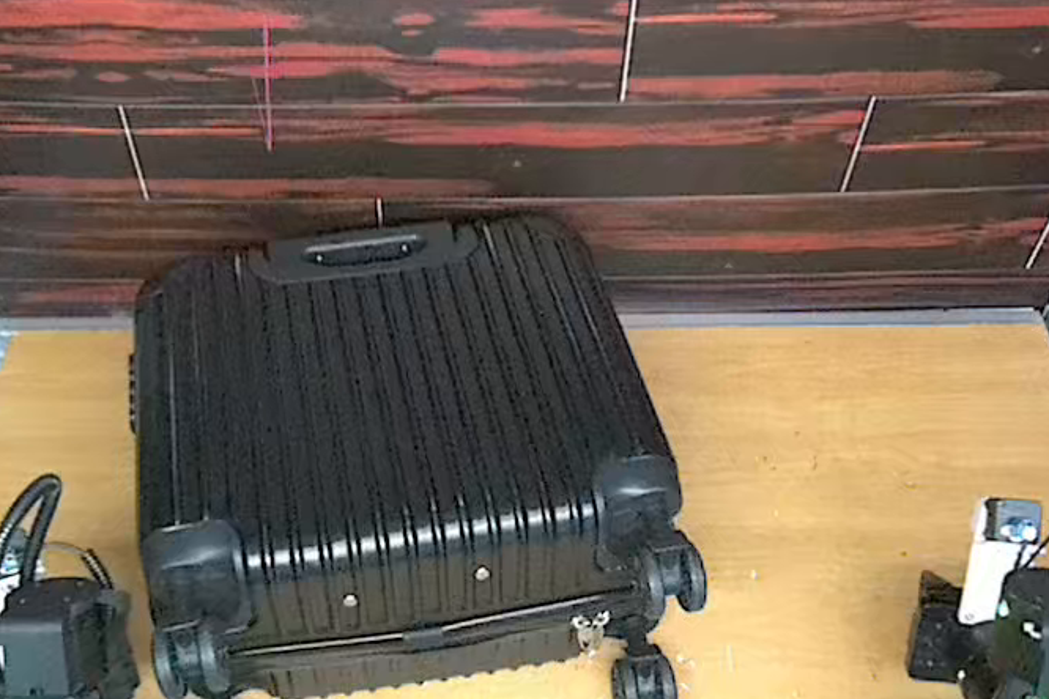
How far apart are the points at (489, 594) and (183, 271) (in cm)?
37.9
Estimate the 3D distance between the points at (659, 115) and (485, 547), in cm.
47.5
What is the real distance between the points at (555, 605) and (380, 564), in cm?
14.6
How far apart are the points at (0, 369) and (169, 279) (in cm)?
34.4
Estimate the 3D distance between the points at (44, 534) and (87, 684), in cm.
10.9
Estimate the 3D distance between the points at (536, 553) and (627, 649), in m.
0.170
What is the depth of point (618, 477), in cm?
83.5
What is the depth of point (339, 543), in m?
0.787
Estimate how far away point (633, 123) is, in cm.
105.5
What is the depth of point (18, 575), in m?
0.765
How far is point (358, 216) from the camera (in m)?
1.137
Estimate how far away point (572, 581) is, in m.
0.849
